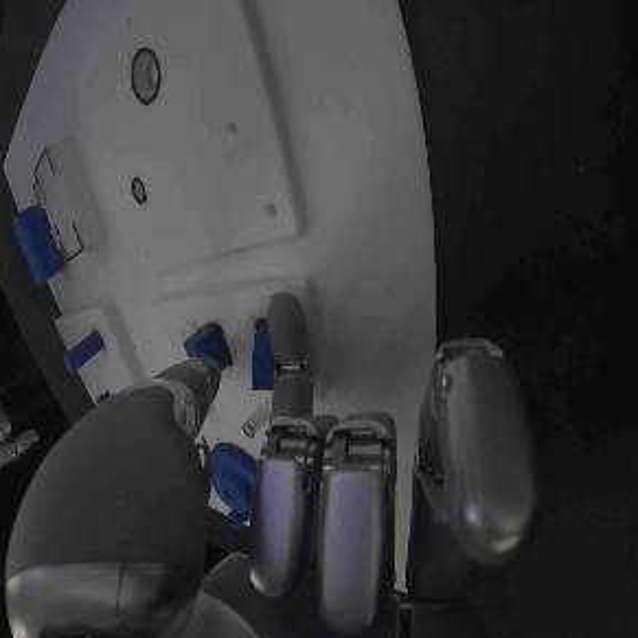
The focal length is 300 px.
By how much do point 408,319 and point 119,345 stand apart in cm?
21.9

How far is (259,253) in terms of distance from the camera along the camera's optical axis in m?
0.138

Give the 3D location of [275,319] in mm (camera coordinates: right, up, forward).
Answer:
(-19, 0, 127)

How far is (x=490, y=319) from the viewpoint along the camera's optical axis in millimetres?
113

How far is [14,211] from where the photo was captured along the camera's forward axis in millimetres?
241

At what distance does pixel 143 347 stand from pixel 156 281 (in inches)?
2.56

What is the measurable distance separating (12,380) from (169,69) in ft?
3.745

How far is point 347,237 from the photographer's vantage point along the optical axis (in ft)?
0.394

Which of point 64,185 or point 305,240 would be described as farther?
point 64,185

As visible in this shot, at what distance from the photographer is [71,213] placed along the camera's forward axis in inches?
6.12

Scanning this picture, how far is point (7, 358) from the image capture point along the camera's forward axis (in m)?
0.633

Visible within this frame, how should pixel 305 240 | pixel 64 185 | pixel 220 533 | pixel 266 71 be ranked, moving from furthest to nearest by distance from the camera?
pixel 220 533
pixel 64 185
pixel 305 240
pixel 266 71

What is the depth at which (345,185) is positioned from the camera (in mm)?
112

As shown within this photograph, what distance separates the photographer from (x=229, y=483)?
0.672ft

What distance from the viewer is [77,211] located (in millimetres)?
157

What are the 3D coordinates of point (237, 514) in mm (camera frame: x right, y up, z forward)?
(-67, -137, 230)

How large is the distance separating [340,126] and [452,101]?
0.130 feet

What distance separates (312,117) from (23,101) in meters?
0.279

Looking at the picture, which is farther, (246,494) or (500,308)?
(246,494)

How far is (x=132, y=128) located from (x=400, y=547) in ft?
0.834

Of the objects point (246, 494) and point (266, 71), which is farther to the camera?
point (246, 494)

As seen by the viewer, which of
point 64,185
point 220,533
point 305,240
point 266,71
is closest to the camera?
point 266,71

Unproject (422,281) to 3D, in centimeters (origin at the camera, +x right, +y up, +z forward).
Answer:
(4.0, 1.2, 11.5)
